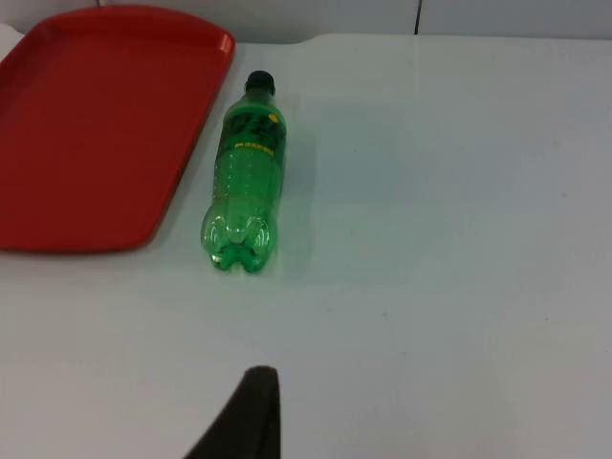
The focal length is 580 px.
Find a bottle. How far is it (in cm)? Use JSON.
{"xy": [239, 227], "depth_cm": 46.2}
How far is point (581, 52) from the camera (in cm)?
69.9
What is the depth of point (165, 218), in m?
0.532
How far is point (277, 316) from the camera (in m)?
0.462
